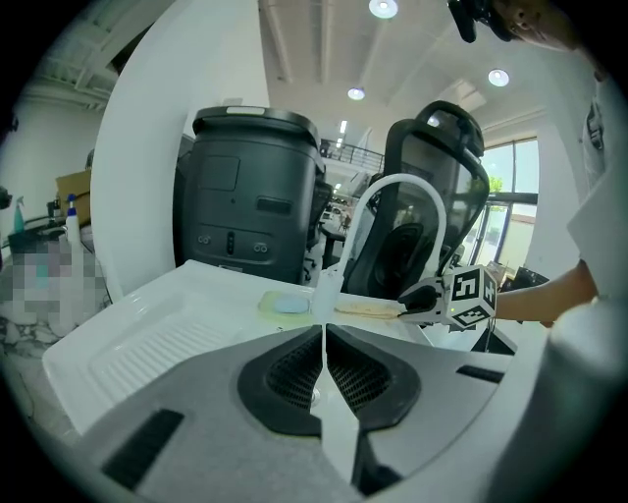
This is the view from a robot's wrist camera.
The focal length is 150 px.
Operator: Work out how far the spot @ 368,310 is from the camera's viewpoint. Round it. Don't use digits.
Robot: Thirty-seven centimetres.
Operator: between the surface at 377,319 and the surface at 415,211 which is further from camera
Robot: The surface at 415,211.
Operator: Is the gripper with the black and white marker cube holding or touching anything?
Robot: Yes, its dark fingertips are at the end of a thin, light tan object.
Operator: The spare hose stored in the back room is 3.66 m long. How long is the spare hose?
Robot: The spare hose is 3.66 m long.
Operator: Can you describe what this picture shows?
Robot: A fisheye view of a white sink unit in a bright indoor space, with a person's arm by a marker-covered gripper, a big dark bin-like container and a black mesh office chair behind.
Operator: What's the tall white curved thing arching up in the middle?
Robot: It looks like a gooseneck faucet.
